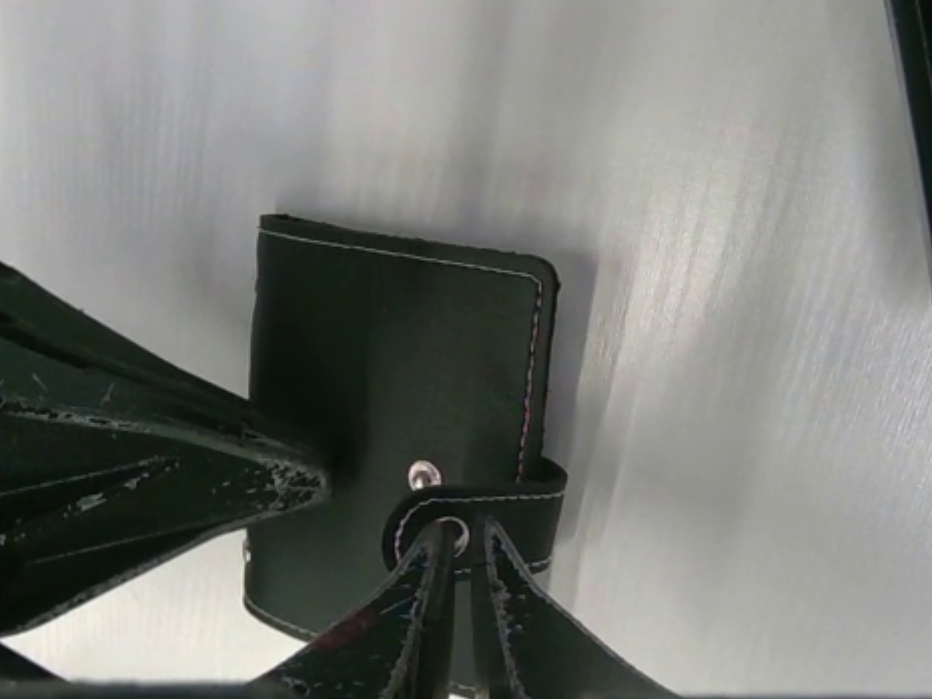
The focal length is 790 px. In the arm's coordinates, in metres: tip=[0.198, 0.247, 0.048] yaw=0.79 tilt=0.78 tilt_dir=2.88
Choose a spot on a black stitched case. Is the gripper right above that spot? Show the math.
Black stitched case: pixel (399, 349)
Where the gripper would land: (536, 487)
Gap right in the picture ≈ -0.027 m
Gap up in the picture ≈ 0.033 m
Picture right, in the arm's axes = (cos(yaw), sin(yaw)) = (cos(0.79), sin(0.79)) = (0.704, 0.710)
Picture up, in the arm's axes = (-sin(yaw), cos(yaw)) = (-0.710, 0.704)
Move = gap right * picture right + gap up * picture up = -0.027 * (0.704, 0.710) + 0.033 * (-0.710, 0.704) = (-0.042, 0.004) m
Goal = tip + move = (0.198, 0.247) + (-0.042, 0.004) = (0.156, 0.251) m
Distance to move = sqrt((-0.042)^2 + 0.004^2) = 0.042 m
Lined up (within 0.02 m)? 0.042 >= 0.02, so no
